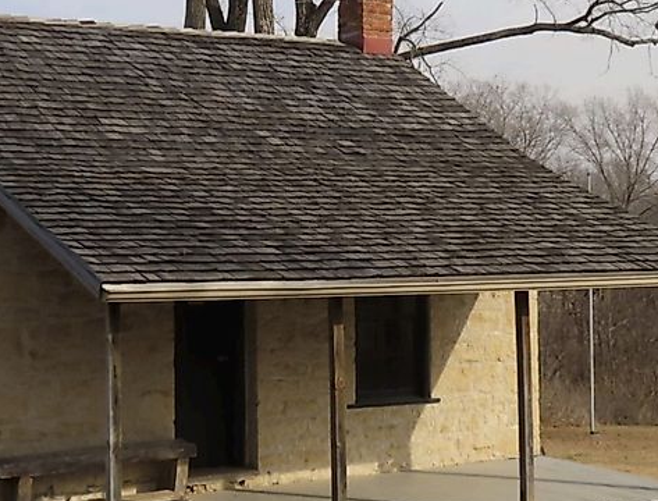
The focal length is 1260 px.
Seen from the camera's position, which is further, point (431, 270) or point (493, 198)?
point (493, 198)

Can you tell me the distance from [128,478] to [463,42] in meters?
14.6

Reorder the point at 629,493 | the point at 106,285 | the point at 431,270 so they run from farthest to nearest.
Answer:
1. the point at 629,493
2. the point at 431,270
3. the point at 106,285

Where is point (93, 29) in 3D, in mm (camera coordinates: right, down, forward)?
(-2426, -2276, 12959)

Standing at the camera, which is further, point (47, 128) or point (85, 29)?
point (85, 29)

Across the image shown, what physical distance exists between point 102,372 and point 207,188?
6.19 feet

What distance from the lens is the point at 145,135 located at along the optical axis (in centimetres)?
1114

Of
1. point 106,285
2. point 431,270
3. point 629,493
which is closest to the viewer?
point 106,285

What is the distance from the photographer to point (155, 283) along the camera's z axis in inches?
333

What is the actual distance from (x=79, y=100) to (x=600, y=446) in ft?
36.3

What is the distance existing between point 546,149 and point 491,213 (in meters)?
29.8

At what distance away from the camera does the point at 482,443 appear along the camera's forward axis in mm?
13316

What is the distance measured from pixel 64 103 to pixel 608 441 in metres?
11.8

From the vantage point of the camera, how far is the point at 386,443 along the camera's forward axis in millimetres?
12653

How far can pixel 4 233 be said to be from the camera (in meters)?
10.5

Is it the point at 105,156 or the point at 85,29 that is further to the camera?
the point at 85,29

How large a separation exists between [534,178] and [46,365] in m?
5.28

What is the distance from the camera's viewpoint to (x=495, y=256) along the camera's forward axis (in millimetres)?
10600

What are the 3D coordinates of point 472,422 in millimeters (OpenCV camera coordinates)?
(1494, 1792, 13249)

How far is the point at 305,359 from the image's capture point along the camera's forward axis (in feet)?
39.7

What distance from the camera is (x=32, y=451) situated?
1044 centimetres

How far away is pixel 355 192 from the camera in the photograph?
11.2 m

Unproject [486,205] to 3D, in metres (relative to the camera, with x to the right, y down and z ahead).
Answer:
(1.45, -0.42, 11.75)
